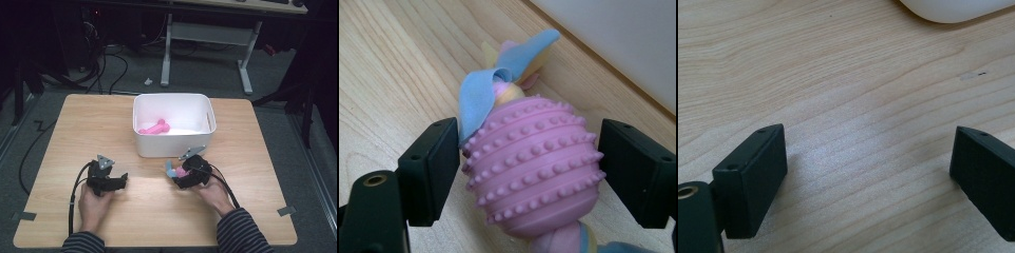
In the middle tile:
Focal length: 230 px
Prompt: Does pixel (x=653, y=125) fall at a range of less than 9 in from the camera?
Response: yep

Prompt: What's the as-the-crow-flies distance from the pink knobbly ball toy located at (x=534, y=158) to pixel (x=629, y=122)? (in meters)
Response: 0.09

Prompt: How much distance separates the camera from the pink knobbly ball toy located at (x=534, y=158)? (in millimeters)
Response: 70

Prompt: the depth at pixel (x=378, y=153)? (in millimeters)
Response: 129

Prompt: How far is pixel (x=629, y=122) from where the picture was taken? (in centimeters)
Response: 13

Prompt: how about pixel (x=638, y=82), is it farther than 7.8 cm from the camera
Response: yep

